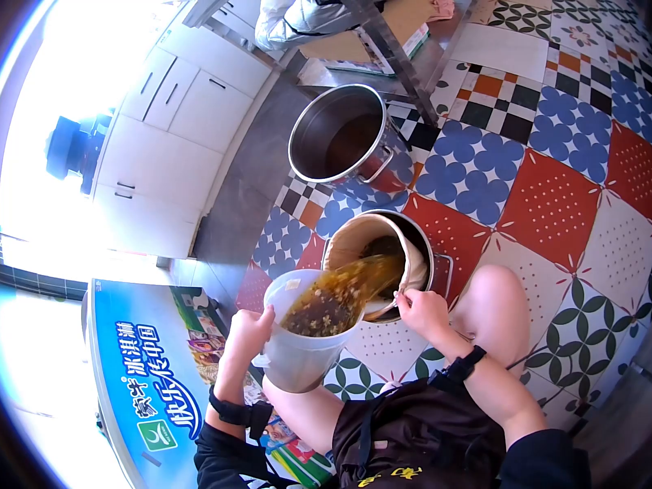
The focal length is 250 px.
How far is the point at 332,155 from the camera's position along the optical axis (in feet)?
2.679

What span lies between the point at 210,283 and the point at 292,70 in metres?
1.542

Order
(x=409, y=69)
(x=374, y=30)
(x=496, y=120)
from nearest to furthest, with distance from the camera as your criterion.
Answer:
(x=374, y=30) < (x=409, y=69) < (x=496, y=120)

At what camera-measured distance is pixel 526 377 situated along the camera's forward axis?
0.472 meters

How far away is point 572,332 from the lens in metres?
0.412

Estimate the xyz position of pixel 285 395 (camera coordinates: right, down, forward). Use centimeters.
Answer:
(-13.1, 44.6, 64.1)

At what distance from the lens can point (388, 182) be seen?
81.1 cm

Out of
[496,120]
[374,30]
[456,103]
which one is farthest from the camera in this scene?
[456,103]

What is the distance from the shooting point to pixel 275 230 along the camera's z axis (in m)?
1.172

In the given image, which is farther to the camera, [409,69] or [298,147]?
[298,147]

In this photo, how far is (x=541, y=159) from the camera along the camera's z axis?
1.720ft

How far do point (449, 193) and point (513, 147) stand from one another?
0.907 feet

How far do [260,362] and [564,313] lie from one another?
2.618ft

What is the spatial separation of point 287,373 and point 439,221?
0.604 metres

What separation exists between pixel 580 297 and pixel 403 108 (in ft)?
3.011

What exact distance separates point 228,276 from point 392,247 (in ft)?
3.487

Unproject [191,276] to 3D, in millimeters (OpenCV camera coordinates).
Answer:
(-1097, 259, 1807)

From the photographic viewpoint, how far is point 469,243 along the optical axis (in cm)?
65.0

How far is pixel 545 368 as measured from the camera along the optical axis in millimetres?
443

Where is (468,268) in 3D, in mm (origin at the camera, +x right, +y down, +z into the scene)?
(413, 72, 641)

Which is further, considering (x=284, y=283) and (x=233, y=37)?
(x=233, y=37)

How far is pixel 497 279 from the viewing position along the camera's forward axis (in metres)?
0.383

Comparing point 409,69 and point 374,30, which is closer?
point 374,30
